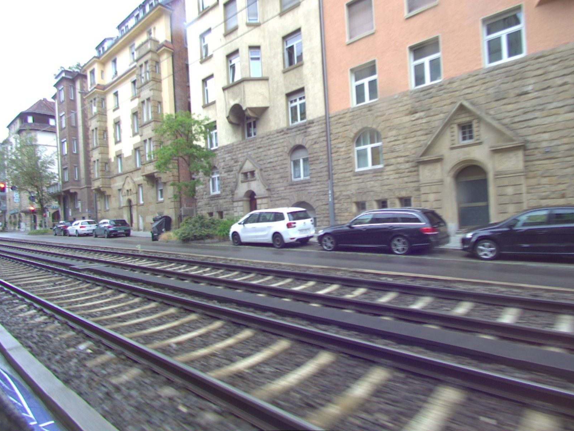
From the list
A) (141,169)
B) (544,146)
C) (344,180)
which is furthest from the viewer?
(141,169)

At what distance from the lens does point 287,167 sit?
21218 mm

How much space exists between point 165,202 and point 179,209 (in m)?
1.69

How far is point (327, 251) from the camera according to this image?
13060 mm

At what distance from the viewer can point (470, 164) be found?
14777mm

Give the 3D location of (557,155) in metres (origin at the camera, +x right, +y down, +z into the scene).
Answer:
(9.60, -2.05, 12.30)

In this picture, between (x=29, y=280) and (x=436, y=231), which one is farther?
(x=436, y=231)

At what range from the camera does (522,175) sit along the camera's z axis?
12.8m

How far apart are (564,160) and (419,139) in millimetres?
5403

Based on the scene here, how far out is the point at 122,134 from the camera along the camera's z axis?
120 feet

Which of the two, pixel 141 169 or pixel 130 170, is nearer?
pixel 141 169

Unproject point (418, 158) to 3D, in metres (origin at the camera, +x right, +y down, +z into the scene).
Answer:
(5.73, -2.39, 15.32)

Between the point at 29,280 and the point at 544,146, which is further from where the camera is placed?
the point at 544,146

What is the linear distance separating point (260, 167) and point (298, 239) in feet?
29.0

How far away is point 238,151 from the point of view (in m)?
24.3

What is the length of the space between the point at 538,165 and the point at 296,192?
11.8 m

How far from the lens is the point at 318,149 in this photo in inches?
769

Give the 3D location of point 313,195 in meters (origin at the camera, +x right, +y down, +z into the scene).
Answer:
(1.48, -1.08, 19.92)

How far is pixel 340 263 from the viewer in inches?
384

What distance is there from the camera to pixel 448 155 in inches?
581

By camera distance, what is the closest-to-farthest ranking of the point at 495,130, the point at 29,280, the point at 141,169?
1. the point at 29,280
2. the point at 495,130
3. the point at 141,169

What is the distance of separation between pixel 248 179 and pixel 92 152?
2525cm

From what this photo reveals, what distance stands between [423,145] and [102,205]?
119ft
